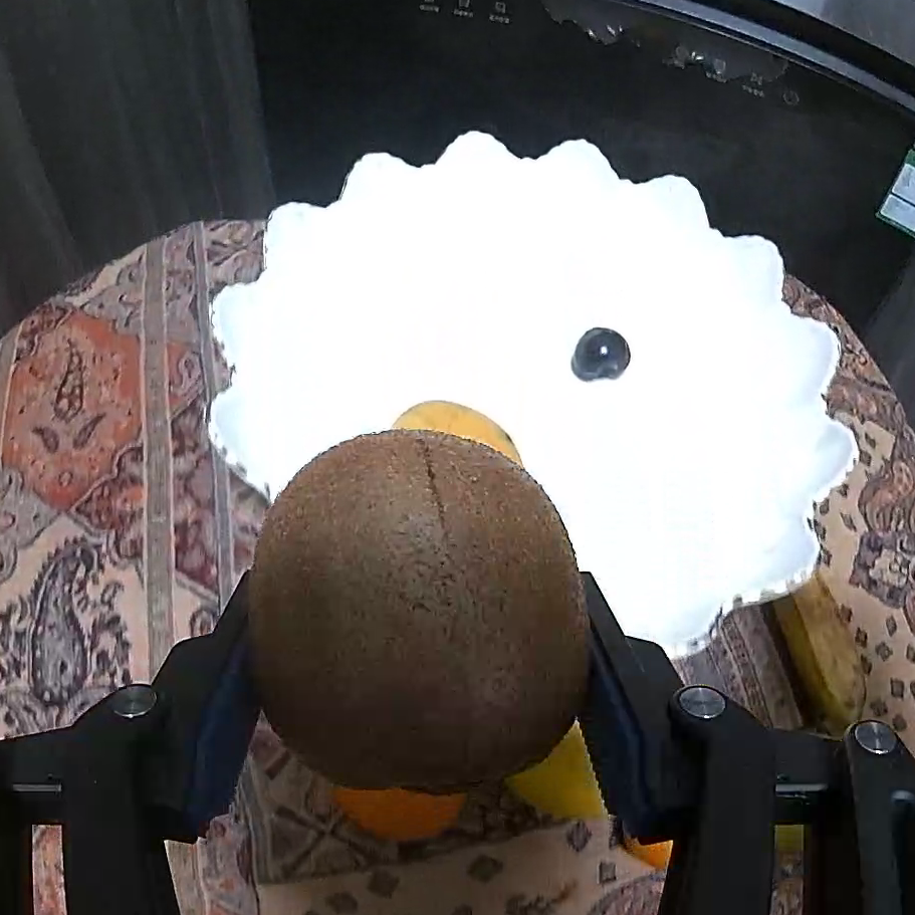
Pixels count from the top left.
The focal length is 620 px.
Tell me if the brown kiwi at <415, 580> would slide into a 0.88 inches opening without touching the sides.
no
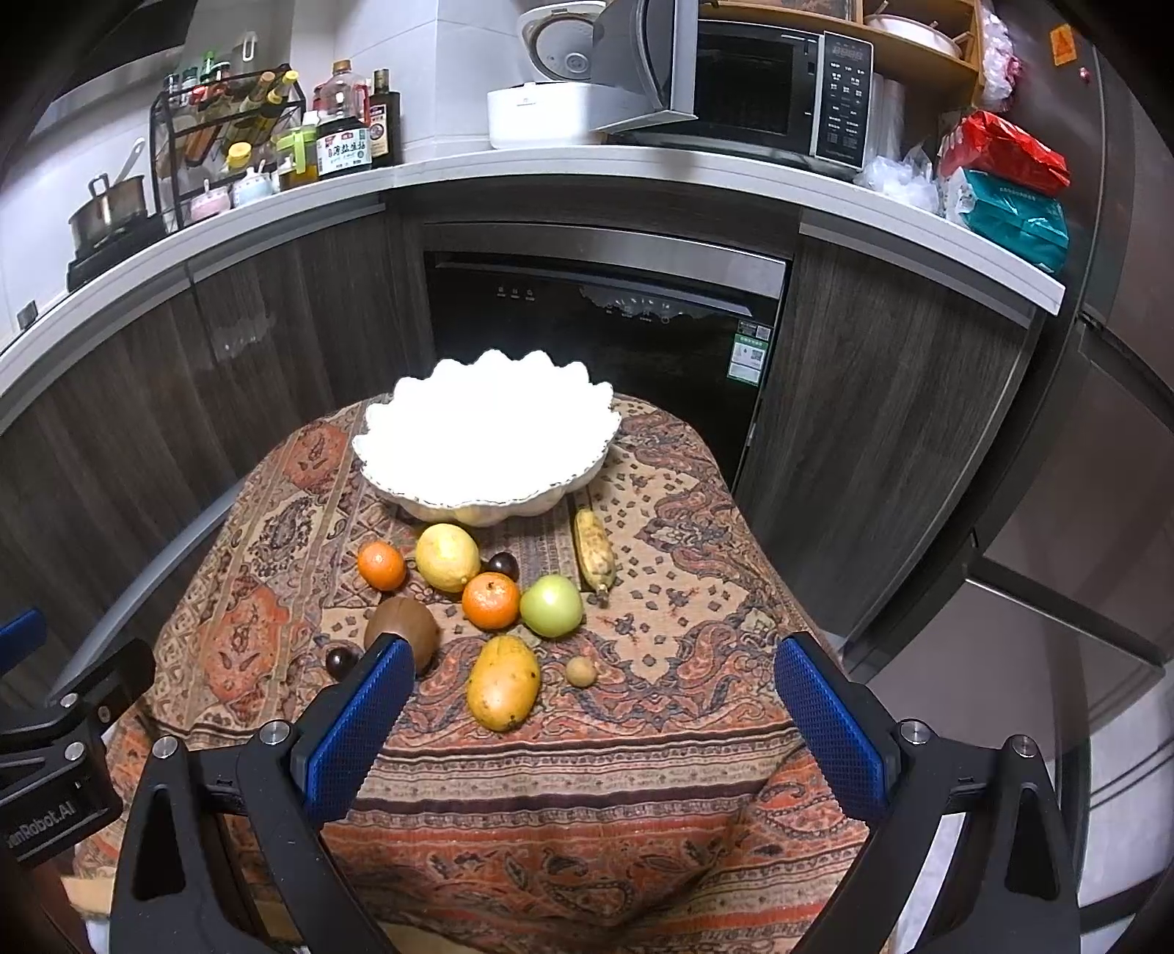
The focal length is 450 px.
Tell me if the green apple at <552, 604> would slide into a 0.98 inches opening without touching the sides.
no
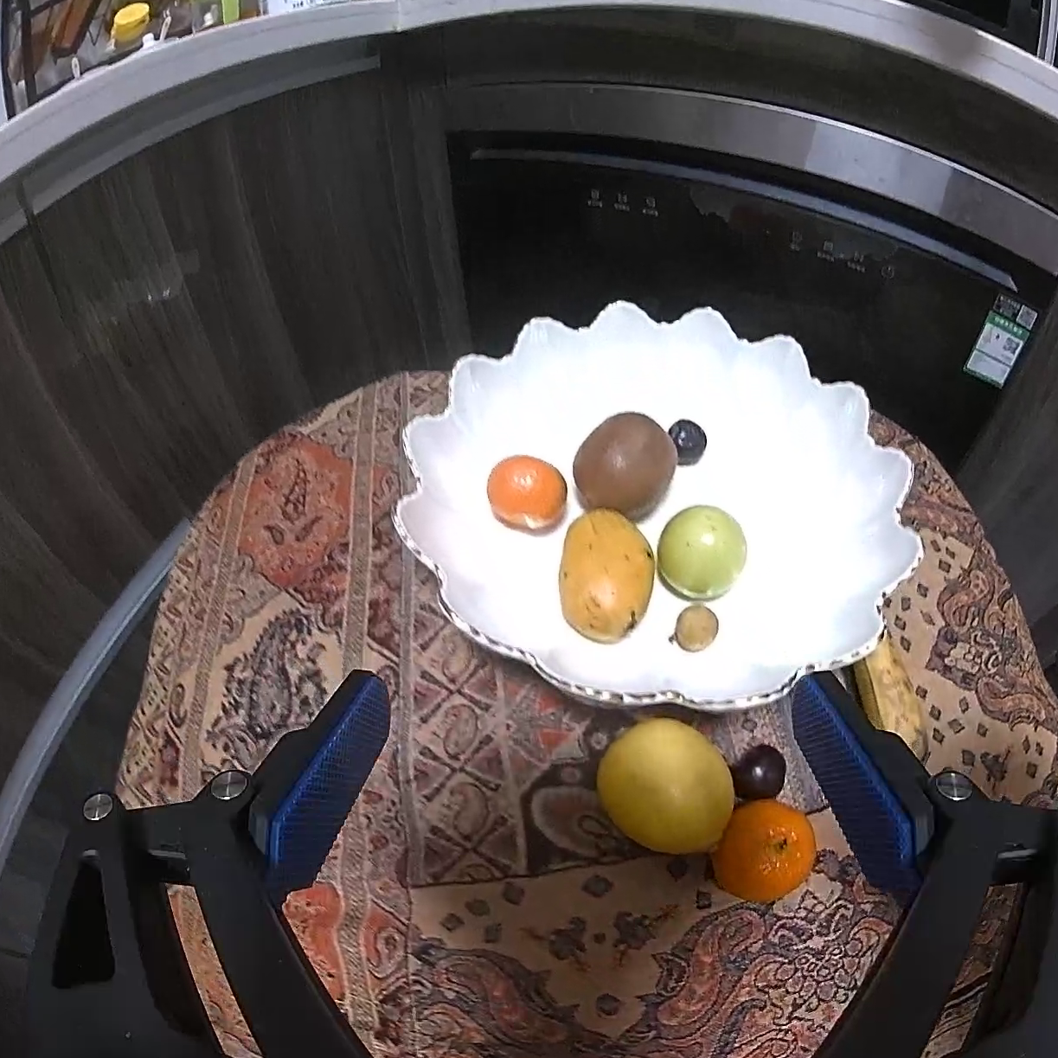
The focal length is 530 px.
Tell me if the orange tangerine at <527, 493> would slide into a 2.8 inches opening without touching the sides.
yes
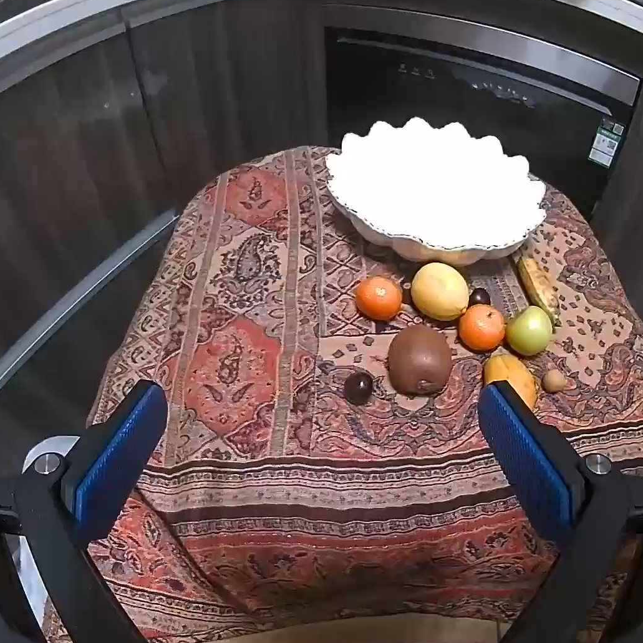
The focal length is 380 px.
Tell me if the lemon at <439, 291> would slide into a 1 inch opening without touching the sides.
no
